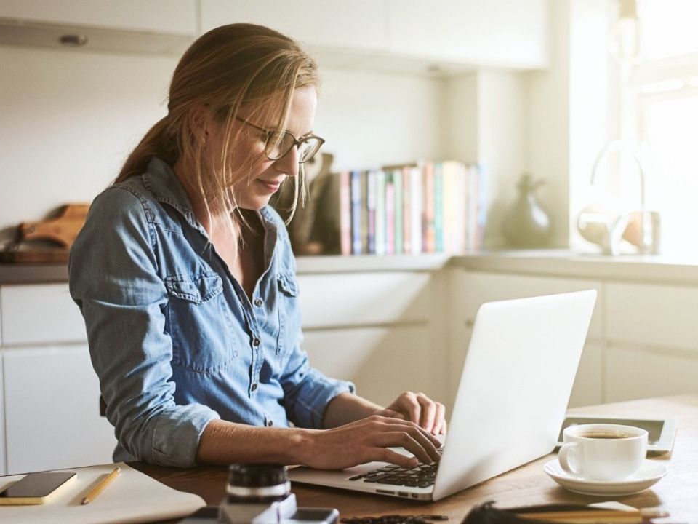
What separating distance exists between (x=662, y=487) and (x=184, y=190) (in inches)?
32.3

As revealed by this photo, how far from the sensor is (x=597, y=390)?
2.87 meters

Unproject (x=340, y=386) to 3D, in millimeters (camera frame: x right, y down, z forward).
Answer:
(-14, 215, 1586)

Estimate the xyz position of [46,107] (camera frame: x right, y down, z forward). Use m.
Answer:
(-1.02, -0.52, 3.12)

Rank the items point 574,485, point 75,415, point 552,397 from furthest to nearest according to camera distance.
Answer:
point 75,415 → point 552,397 → point 574,485

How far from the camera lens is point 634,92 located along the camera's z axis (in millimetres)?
3619

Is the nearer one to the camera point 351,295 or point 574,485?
point 574,485

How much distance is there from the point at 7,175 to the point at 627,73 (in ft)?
7.73

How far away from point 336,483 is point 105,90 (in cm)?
248

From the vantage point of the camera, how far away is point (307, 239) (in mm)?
3334

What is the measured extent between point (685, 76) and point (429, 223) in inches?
43.3

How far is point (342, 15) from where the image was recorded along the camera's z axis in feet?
10.4

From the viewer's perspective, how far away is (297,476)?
109 cm

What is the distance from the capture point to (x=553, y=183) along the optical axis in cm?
365

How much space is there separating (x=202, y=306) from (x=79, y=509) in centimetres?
47

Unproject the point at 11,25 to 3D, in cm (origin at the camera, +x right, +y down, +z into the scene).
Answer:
(-100, -70, 276)

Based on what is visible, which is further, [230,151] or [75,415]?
[75,415]

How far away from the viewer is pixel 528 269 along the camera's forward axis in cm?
307

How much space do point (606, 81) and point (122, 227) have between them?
279 centimetres

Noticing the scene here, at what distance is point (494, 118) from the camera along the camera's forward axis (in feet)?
12.2

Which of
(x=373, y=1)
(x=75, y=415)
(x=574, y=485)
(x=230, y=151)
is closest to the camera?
(x=574, y=485)

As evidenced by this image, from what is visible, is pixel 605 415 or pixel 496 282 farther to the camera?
pixel 496 282

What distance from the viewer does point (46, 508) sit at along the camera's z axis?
3.10ft
